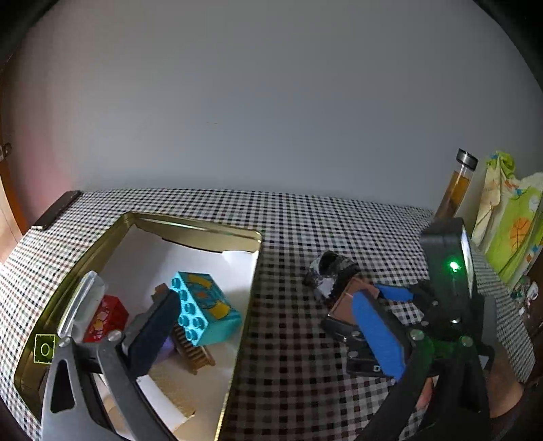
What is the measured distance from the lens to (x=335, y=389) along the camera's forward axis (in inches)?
5.38

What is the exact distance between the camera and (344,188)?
427 millimetres

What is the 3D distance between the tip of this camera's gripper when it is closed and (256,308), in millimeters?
88

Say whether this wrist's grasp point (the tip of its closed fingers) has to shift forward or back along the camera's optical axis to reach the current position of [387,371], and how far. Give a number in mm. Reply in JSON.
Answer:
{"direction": "back", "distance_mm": 73}

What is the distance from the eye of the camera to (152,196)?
36.7 centimetres

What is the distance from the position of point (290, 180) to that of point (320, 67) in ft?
0.786

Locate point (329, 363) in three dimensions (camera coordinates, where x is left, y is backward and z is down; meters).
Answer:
(-0.059, -0.159, 0.124)

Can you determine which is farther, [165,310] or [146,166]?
[146,166]

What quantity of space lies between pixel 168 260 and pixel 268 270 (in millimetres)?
125

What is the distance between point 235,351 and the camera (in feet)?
0.525

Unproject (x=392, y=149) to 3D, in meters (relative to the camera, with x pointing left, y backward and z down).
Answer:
(-0.277, -0.367, -0.180)

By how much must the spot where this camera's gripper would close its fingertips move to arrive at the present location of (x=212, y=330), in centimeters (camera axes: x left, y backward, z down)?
(4.0, -1.1, 4.1)

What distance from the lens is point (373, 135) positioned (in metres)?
0.352

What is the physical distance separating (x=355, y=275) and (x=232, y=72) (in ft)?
1.254

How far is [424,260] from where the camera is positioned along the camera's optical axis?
29.0 centimetres

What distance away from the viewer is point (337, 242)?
0.307 metres

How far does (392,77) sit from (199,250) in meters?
0.473

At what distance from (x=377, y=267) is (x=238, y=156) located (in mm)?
315

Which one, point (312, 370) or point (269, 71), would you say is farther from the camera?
point (269, 71)

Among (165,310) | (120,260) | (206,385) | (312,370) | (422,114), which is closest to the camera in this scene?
(165,310)

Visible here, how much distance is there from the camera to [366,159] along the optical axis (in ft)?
1.265

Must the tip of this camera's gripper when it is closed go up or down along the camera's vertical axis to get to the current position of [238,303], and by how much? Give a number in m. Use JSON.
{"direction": "down", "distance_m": 0.039}

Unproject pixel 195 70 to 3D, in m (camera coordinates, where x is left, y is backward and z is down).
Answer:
(0.126, -0.273, -0.288)

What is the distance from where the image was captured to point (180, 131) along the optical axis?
345 millimetres

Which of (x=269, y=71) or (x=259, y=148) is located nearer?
(x=269, y=71)

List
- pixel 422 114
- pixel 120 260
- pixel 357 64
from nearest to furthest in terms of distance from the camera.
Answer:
pixel 120 260
pixel 357 64
pixel 422 114

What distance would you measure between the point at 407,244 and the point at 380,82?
320 mm
